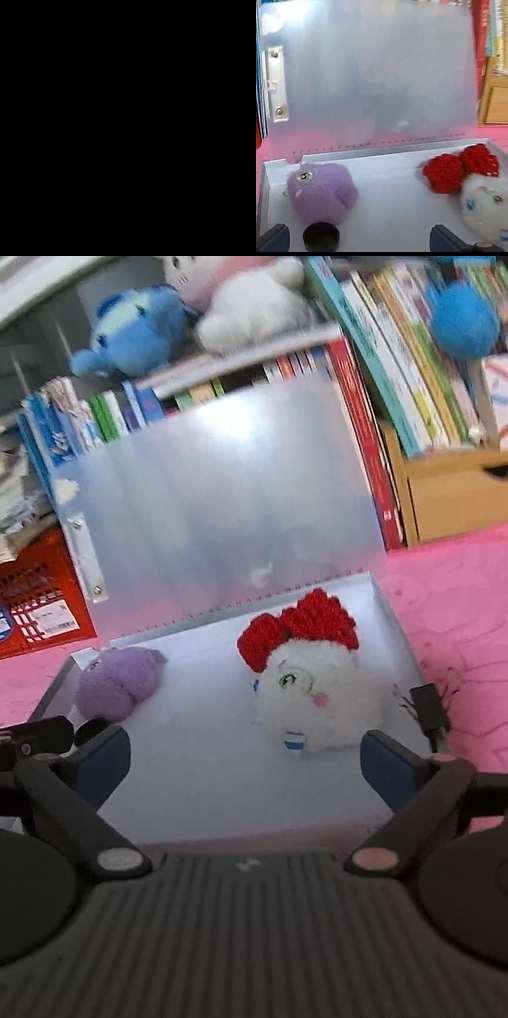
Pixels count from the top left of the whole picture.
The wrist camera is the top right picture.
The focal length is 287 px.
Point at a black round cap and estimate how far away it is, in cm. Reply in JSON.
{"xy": [322, 237], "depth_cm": 25.1}
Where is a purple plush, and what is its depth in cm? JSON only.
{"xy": [322, 193], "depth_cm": 27.4}
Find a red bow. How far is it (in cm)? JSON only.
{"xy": [480, 160], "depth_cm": 30.2}
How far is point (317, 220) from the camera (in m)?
0.267
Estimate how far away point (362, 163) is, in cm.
34.0
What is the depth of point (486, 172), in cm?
29.4
